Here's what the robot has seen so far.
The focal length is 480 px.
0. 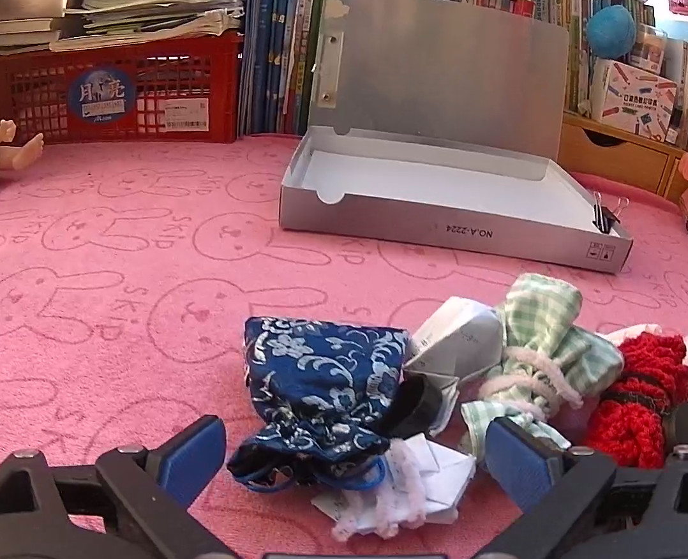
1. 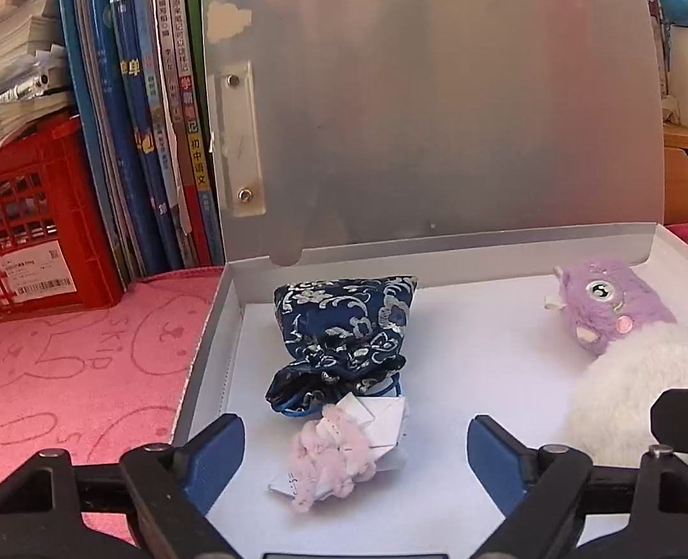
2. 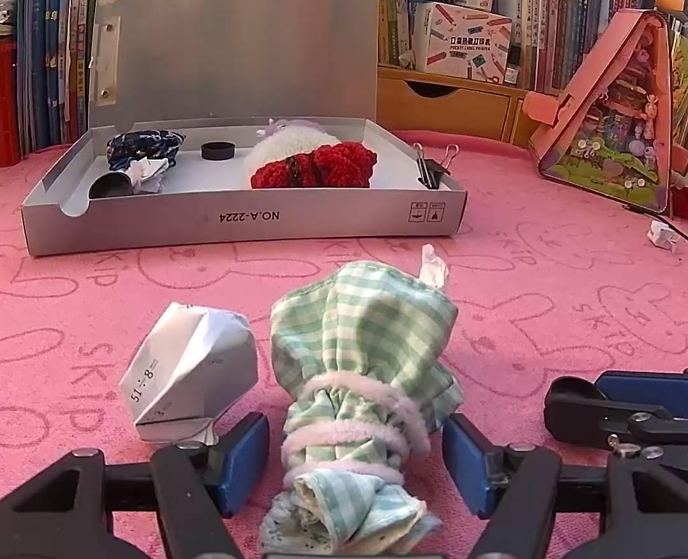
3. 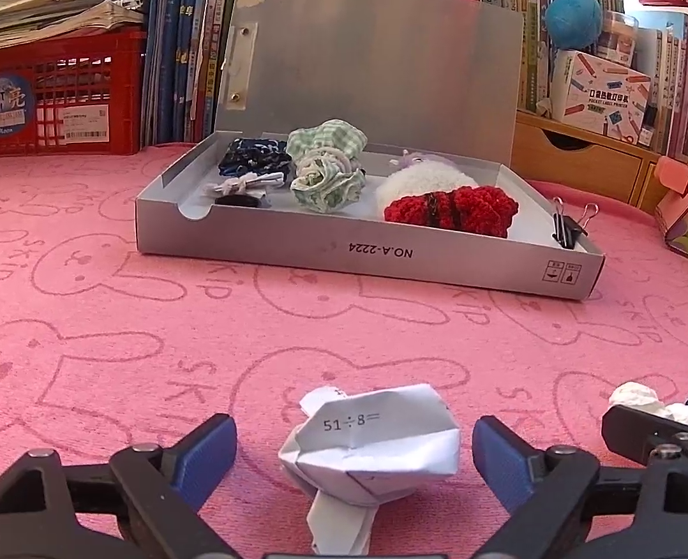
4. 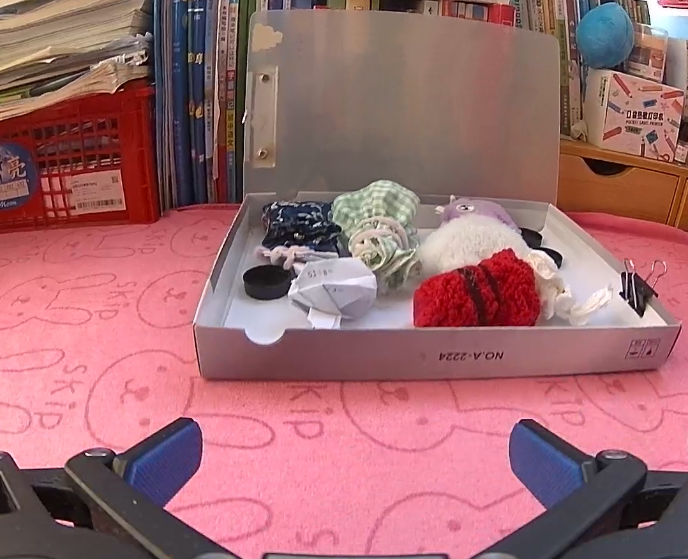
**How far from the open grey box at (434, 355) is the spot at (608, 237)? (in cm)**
35.2

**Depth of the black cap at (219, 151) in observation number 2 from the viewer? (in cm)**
43.3

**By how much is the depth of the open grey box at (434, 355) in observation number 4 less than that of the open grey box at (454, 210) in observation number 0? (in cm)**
10.5

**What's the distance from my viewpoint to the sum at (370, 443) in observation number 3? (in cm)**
12.9

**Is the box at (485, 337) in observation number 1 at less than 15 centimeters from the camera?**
No

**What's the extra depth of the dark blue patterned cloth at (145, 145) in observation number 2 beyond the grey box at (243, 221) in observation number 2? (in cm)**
7.6

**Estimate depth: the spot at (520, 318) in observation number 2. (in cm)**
26.0

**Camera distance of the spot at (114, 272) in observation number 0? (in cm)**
29.9

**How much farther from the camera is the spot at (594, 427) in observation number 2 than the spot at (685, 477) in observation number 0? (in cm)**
8.1

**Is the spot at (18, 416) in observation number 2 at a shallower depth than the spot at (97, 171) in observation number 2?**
Yes

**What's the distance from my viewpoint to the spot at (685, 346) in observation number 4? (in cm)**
29.6

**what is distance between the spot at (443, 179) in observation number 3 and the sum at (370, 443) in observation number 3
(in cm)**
26.3

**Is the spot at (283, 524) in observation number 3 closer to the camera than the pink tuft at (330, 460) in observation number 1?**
Yes

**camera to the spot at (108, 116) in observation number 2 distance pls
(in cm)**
43.3

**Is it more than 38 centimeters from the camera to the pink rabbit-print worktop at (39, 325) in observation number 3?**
No

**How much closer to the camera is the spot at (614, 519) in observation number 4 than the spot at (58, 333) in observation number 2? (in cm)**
13.2

